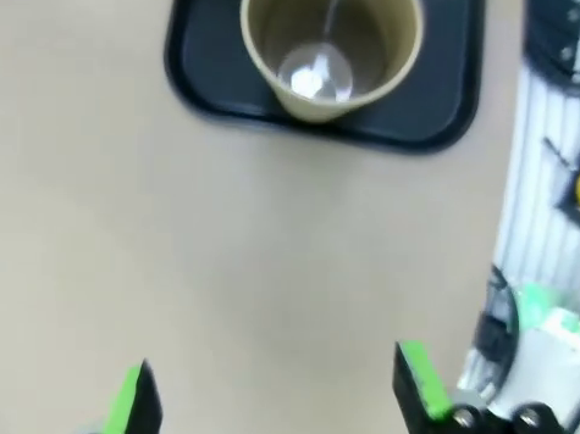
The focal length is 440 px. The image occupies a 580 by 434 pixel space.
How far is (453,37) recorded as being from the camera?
1.144 feet

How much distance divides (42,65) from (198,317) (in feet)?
0.894

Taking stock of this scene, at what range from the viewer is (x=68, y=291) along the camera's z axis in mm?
373

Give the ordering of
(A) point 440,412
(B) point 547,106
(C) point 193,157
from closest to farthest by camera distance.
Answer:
(A) point 440,412
(C) point 193,157
(B) point 547,106

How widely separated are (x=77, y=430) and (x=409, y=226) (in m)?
0.384

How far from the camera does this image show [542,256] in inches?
20.42

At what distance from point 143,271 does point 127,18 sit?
0.224m

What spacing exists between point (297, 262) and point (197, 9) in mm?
231

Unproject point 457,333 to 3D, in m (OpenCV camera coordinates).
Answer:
(0.154, 0.106, 0.379)

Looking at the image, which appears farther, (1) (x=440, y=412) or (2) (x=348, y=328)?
(2) (x=348, y=328)

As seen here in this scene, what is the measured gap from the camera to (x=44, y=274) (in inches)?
14.59

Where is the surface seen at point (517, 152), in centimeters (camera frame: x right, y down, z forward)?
(28.4, -7.7, 50.3)

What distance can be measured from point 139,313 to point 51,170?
0.153 meters

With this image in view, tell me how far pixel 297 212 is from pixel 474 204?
155mm

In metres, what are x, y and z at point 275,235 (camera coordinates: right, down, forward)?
(-0.012, 0.016, 0.369)

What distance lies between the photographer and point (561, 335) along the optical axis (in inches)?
17.64

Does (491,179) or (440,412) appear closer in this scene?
(440,412)

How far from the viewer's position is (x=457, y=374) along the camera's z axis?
1.256 feet

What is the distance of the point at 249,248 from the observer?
370 mm

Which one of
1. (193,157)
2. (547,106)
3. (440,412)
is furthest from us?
(547,106)

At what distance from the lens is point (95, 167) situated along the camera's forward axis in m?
0.361

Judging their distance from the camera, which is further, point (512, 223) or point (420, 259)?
point (512, 223)

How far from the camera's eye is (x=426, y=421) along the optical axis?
0.338ft
